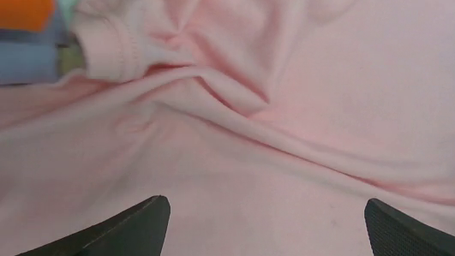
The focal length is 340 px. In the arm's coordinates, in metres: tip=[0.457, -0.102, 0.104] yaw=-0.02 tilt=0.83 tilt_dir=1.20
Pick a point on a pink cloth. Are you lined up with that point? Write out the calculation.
Pink cloth: pixel (313, 86)
Going straight down, the gripper lands at: (225, 179)
Gap right in the image ≈ 0.060 m
Gap up in the image ≈ 0.062 m
Image right, in the arm's axes = (cos(yaw), sin(yaw)) = (cos(-0.02), sin(-0.02)) = (1.000, -0.020)
Image up, in the arm's axes = (-sin(yaw), cos(yaw)) = (0.020, 1.000)
Move = gap right × image right + gap up × image up = 0.060 × (1.000, -0.020) + 0.062 × (0.020, 1.000) = (0.061, 0.061) m
New position = tip + move = (0.457, -0.102) + (0.061, 0.061) = (0.518, -0.041) m
Distance to move = √(0.061² + 0.061²) = 0.086 m
Lined up (within 0.02 m)? 0.086 ≥ 0.02, so no
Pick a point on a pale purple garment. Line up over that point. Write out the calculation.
Pale purple garment: pixel (27, 53)
Going straight down, the gripper lands at: (225, 179)
Gap right in the image ≈ -0.100 m
Gap up in the image ≈ 0.069 m
Image right, in the arm's axes = (cos(yaw), sin(yaw)) = (cos(-0.02), sin(-0.02)) = (1.000, -0.020)
Image up, in the arm's axes = (-sin(yaw), cos(yaw)) = (0.020, 1.000)
Move = gap right × image right + gap up × image up = -0.100 × (1.000, -0.020) + 0.069 × (0.020, 1.000) = (-0.099, 0.071) m
New position = tip + move = (0.457, -0.102) + (-0.099, 0.071) = (0.358, -0.031) m
Distance to move = √((-0.099)² + 0.071²) = 0.122 m
Already lined up (within 0.02 m)? 0.122 ≥ 0.02, so no
